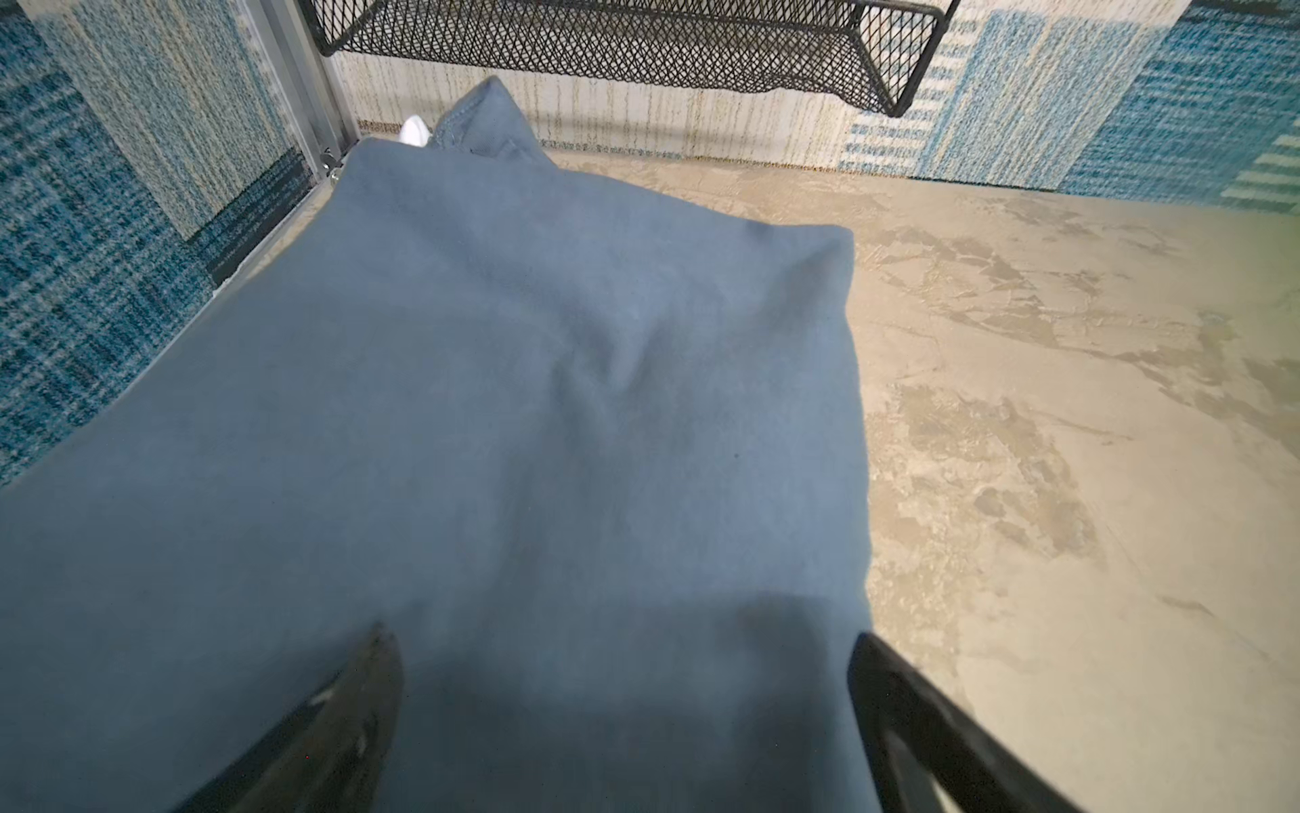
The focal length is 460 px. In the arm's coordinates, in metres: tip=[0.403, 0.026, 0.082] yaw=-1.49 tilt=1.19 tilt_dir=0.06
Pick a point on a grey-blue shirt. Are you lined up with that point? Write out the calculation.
Grey-blue shirt: at (527, 366)
Spot straight below the gripper: (619, 661)
Gap right in the image ≈ -0.029 m
Gap up in the image ≈ 0.079 m
Image right, in the arm's axes = (cos(yaw), sin(yaw)) = (cos(-1.49), sin(-1.49)) = (0.081, -0.997)
Image up, in the arm's axes = (-sin(yaw), cos(yaw)) = (0.997, 0.081)
Move = gap right × image right + gap up × image up = -0.029 × (0.081, -0.997) + 0.079 × (0.997, 0.081) = (0.076, 0.035) m
Goal = tip + move = (0.403, 0.026) + (0.076, 0.035) = (0.479, 0.061) m
Length of the move = √(0.076² + 0.035²) = 0.084 m
Lined up (within 0.02 m)? 0.084 ≥ 0.02, so no
